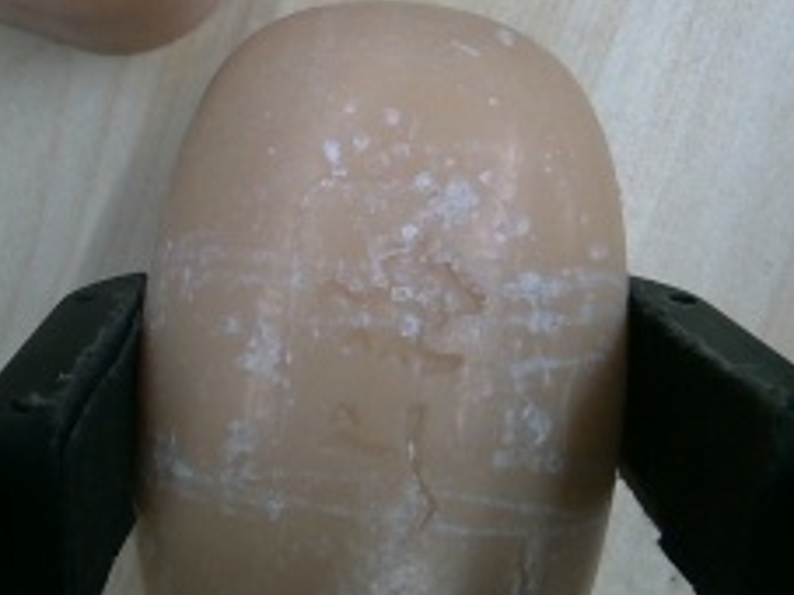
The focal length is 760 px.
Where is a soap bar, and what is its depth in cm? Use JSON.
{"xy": [386, 313], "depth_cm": 7.3}
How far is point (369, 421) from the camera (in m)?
0.07
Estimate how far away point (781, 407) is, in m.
0.07
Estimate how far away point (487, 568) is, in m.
0.07
